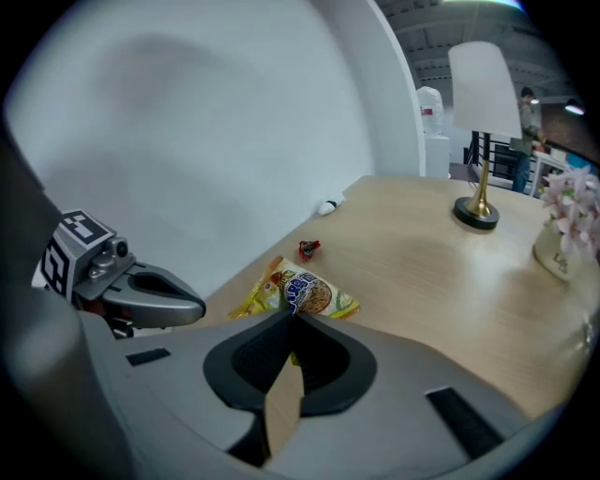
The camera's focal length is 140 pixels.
<question>How far does the spot at (282, 127) lie from the point of view of this shot? Answer in mm. Format: JSON</question>
<answer>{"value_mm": 356}</answer>
<question>Where along the depth axis is the spot at (173, 182), counting from the camera? Answer in mm. Format: JSON</question>
<answer>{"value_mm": 238}</answer>
<question>Give the depth of the spot at (412, 327) relative to the camera. Answer in mm. Format: JSON</question>
<answer>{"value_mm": 142}</answer>
<question>Can you tell how far the spot at (258, 268) is from the camera? Answer in mm. Format: JSON</question>
<answer>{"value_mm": 365}</answer>
<question>Estimate the real-world distance between the spot at (412, 327) and the spot at (282, 127). Answer in mm. Format: JSON</question>
<answer>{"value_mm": 541}</answer>
<question>Could you tell me how far apart the spot at (173, 182) and the spot at (258, 268) really are? Answer in mm. Format: JSON</question>
<answer>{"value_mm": 292}</answer>
<question>The spot at (321, 130) further away than the spot at (357, 277)? Format: JSON</question>
<answer>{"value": true}</answer>
<question>depth of the spot at (289, 173)
Answer in mm. Format: JSON</question>
<answer>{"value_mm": 410}</answer>
